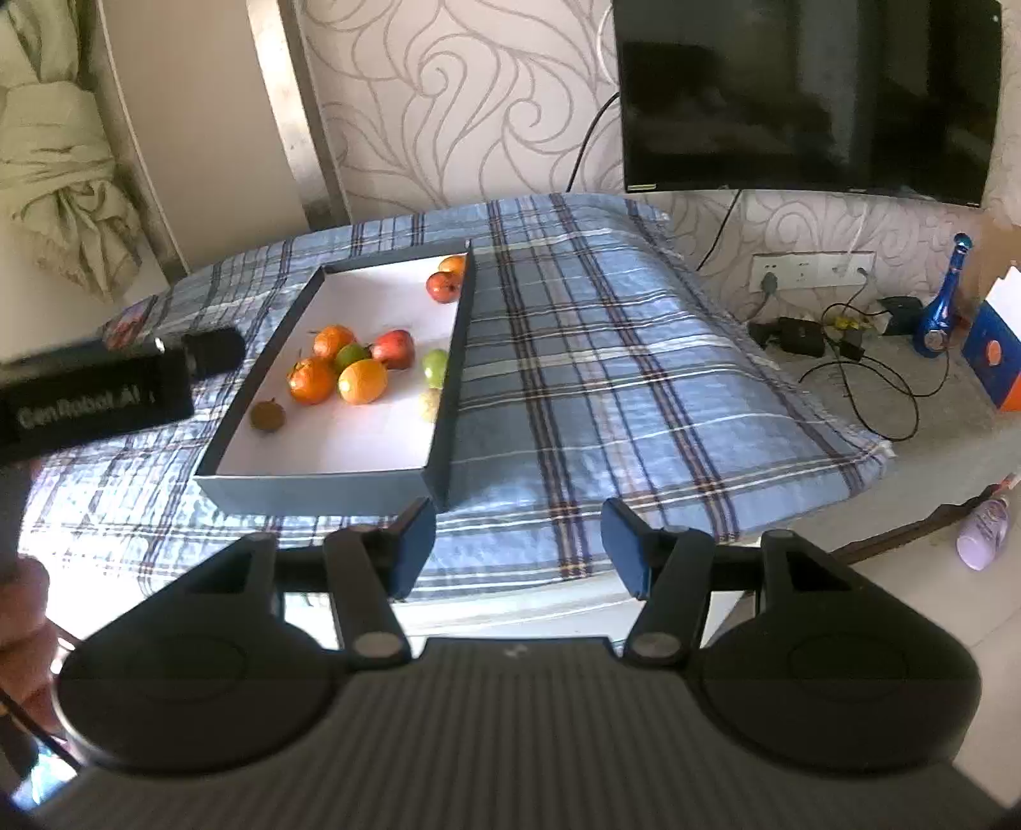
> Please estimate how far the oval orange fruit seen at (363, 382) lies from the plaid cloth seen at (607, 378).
7.0 inches.
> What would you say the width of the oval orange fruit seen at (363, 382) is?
1.5 inches.
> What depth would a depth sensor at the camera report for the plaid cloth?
13.3 inches.
